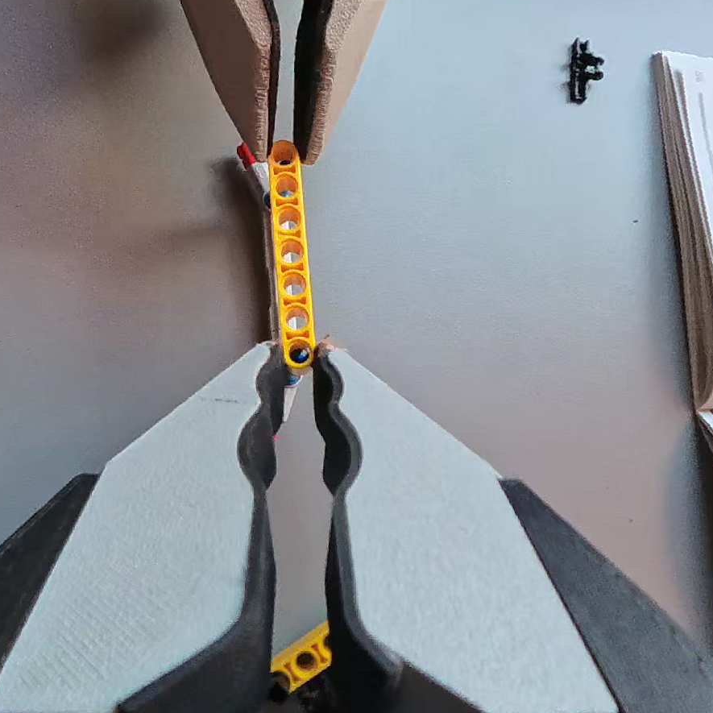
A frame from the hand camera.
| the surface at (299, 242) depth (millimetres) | 155 |
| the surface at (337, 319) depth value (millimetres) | 185 |
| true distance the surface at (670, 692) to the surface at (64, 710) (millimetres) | 62 |
